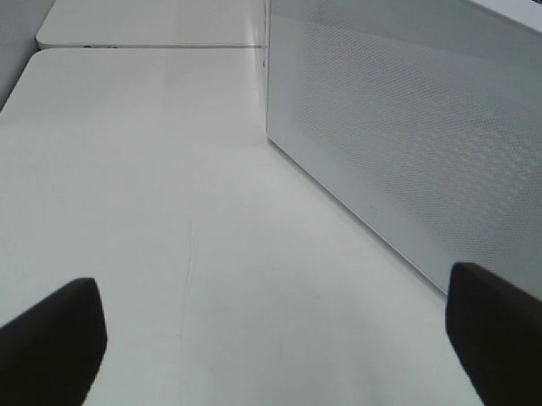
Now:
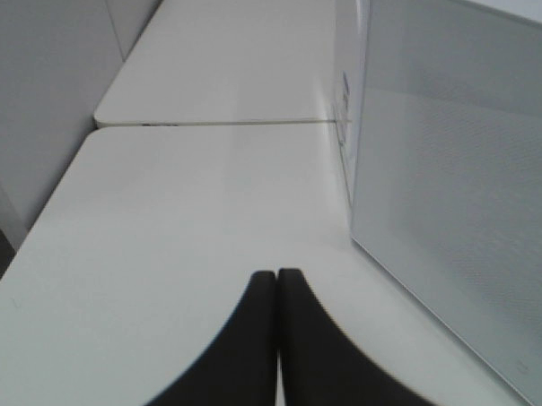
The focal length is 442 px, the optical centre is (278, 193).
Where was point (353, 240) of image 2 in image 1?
[268, 139]
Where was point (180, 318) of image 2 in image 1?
[129, 198]
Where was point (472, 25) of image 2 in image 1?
out of view
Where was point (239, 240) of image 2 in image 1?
[175, 142]
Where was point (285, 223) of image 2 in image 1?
[215, 129]
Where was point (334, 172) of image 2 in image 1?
[257, 89]
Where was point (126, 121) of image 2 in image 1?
[68, 43]
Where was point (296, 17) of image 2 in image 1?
out of view
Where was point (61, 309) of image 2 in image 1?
[26, 194]
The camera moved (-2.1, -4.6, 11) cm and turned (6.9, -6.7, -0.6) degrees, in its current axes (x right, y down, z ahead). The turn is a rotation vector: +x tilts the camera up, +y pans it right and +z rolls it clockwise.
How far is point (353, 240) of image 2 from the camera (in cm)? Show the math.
In image 1: (268, 139)
Lens distortion: small
Corrected for the turn = (268, 139) rotated by (-6.9, 6.7, 0.6) degrees = (320, 193)
Shift in y = 193 - 240 = -47 px
Pixels from centre = 193 - 193 = 0 px
Depth = (focal length × move down - pixels from centre × move ahead) / shift = (442 × (-4.6) - 0 × 11) / (-47) = (-2033.2 - 0) / (-47) = -2033.2 / (-47) = 43.3 cm
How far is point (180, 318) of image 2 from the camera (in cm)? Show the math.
In image 1: (129, 198)
Lens distortion: small
Corrected for the turn = (129, 198) rotated by (-6.9, 6.7, 0.6) degrees = (183, 249)
Shift in y = 249 - 318 = -69 px
Pixels from centre = 249 - 193 = 56 px
Depth = (focal length × move down - pixels from centre × move ahead) / shift = (442 × (-4.6) - 56 × 11) / (-69) = (-2033.2 - 616) / (-69) = -2649.2 / (-69) = 38.4 cm
